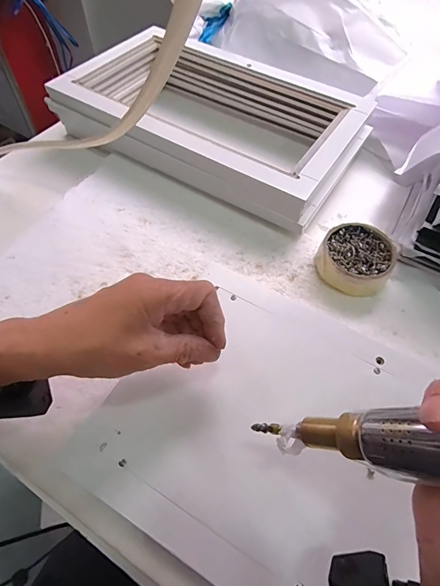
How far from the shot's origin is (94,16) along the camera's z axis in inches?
50.85

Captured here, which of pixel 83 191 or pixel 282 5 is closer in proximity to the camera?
pixel 83 191

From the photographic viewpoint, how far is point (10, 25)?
3.783ft

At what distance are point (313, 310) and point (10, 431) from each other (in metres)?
0.33

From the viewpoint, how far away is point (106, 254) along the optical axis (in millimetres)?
435

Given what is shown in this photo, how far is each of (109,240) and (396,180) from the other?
1.475 ft

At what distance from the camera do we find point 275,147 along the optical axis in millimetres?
647

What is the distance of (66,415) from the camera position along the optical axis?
0.33 meters

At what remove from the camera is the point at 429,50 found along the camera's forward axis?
0.61 m

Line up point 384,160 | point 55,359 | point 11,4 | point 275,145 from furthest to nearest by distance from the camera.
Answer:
1. point 11,4
2. point 275,145
3. point 384,160
4. point 55,359

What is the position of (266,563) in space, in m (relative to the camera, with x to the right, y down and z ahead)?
(0.036, 0.207, 0.268)

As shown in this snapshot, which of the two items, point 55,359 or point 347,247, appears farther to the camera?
point 347,247

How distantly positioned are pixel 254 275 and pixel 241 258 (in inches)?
1.24

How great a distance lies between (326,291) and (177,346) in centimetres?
22.6

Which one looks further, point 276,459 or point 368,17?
point 368,17

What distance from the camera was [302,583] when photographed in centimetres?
25.9

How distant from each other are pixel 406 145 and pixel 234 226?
323 mm

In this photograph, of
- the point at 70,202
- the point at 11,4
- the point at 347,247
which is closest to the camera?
the point at 347,247

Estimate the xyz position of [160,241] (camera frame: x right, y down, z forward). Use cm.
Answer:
(-7.7, -6.6, 45.2)

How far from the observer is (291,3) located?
58.7cm

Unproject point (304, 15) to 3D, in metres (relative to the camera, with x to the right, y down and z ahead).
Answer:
(0.142, -0.470, 0.591)

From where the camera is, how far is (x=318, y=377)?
1.114 feet

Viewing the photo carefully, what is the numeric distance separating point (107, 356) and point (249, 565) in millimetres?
196
